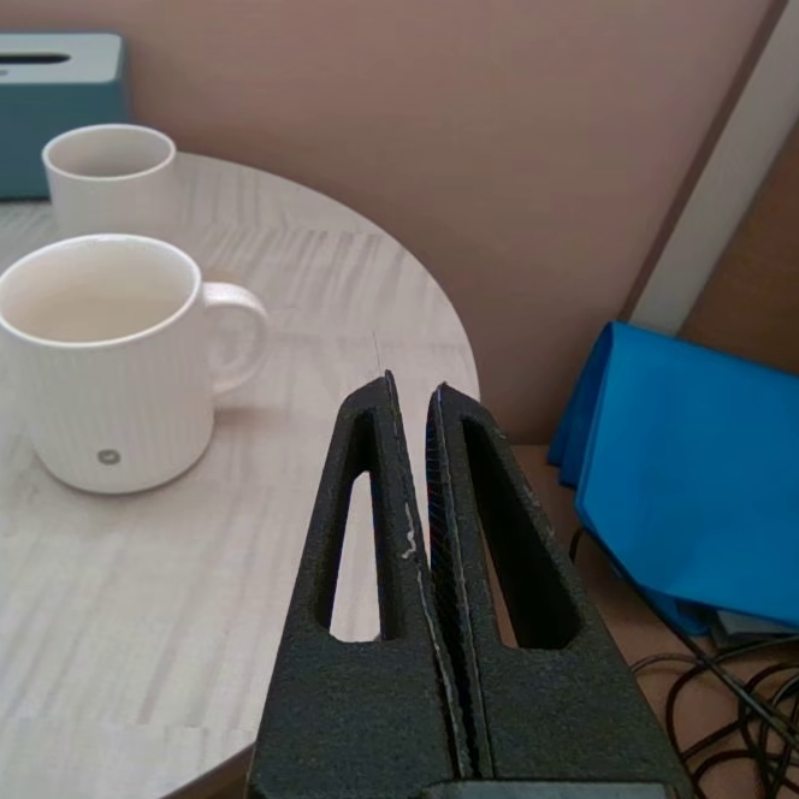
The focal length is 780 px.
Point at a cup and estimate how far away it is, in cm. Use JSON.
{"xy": [117, 360], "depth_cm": 32.7}
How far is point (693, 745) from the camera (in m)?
0.63
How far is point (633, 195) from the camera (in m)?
0.75
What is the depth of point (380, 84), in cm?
67.4
